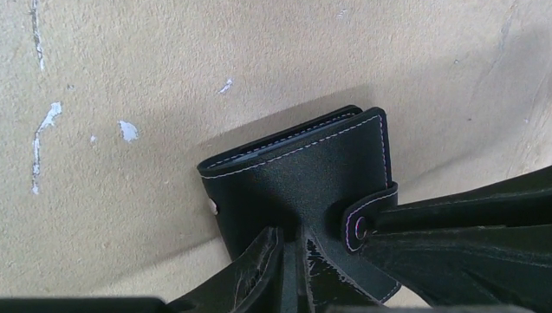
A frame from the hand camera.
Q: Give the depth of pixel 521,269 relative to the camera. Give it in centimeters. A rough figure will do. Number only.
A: 11
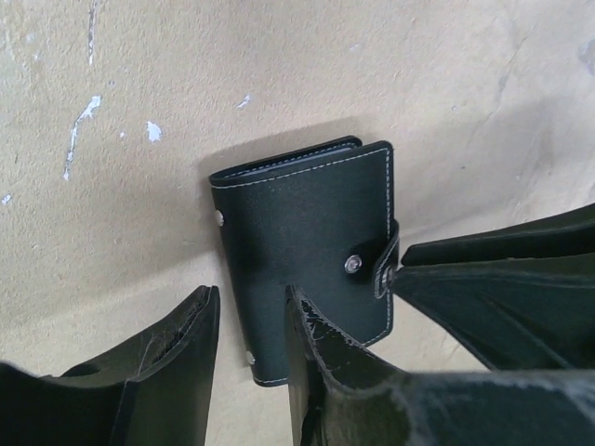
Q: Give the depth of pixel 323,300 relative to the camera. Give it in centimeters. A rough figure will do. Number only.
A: 19
